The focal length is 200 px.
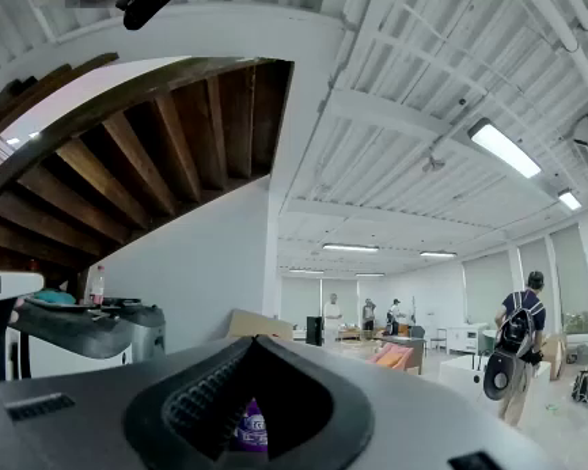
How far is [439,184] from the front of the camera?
7.818 ft

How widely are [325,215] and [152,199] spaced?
7.263 feet

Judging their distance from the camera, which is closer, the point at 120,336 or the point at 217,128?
the point at 120,336

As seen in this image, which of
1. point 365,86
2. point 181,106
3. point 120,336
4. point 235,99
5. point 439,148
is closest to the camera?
point 120,336

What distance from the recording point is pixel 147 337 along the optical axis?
3.347 feet

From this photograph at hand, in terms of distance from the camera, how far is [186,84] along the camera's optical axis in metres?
0.831

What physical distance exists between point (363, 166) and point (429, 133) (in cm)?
84.9

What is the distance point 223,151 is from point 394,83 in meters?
1.355

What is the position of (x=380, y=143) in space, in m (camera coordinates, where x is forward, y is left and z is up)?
(1.823, -0.830, 0.848)

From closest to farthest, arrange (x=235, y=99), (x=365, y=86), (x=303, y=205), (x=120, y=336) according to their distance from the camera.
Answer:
(x=120, y=336) < (x=235, y=99) < (x=365, y=86) < (x=303, y=205)

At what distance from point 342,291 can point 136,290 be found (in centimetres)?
487.1

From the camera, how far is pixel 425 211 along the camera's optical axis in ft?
10.220

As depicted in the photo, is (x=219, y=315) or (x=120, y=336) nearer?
(x=120, y=336)

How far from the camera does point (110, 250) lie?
4.714 feet

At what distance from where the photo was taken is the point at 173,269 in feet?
5.286

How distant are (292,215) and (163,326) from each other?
7.945 feet

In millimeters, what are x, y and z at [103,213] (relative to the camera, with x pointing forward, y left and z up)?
(1166, 1438, 172)

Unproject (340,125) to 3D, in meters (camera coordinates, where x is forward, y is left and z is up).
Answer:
(1.636, -0.408, 0.913)

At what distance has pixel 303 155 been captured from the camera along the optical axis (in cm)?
165.1

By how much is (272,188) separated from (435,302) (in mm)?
4785

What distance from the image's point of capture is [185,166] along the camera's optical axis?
127.8 centimetres

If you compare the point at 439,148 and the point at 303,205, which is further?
the point at 303,205

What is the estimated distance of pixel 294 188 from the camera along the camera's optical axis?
2144mm
